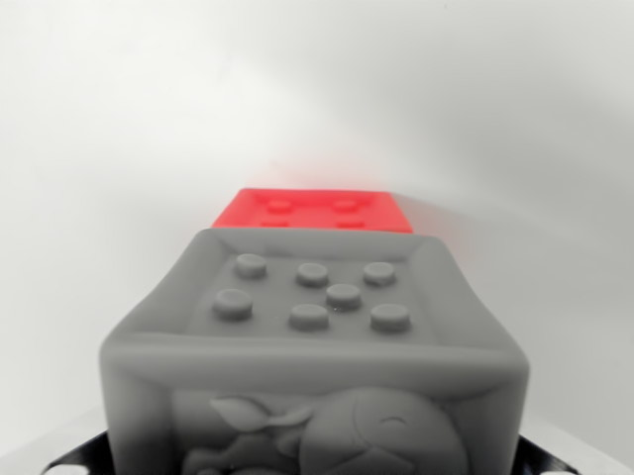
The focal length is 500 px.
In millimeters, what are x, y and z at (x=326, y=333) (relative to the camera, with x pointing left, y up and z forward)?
(0, -14, 74)

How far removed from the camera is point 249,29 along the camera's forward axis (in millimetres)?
166

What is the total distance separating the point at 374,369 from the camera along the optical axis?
0.07 m

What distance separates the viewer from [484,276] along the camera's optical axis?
0.622 ft

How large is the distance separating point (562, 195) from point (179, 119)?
0.452 feet

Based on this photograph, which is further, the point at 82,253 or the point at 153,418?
the point at 82,253

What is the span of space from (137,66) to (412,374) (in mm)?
147

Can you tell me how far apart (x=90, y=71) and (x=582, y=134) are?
0.555 ft

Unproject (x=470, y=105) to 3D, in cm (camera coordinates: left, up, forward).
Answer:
(-5.0, 4.6, 17.2)

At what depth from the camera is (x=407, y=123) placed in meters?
0.17

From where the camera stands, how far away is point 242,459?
0.241 ft

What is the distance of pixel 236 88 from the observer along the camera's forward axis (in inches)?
6.73

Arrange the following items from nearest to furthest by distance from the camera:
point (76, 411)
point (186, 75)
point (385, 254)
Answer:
1. point (385, 254)
2. point (186, 75)
3. point (76, 411)

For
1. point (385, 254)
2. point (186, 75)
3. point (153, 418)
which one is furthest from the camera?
point (186, 75)

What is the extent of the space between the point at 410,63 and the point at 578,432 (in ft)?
0.54

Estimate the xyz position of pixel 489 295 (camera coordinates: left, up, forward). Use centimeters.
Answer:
(-6.3, -2.2, 19.2)

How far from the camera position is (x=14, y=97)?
0.563 ft

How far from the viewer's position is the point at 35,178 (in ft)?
0.59

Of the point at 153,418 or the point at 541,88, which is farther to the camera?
the point at 541,88

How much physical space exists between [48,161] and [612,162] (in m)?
0.20

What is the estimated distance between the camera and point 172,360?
0.223 ft

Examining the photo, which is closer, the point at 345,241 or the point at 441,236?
the point at 345,241

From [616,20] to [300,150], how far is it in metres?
0.11
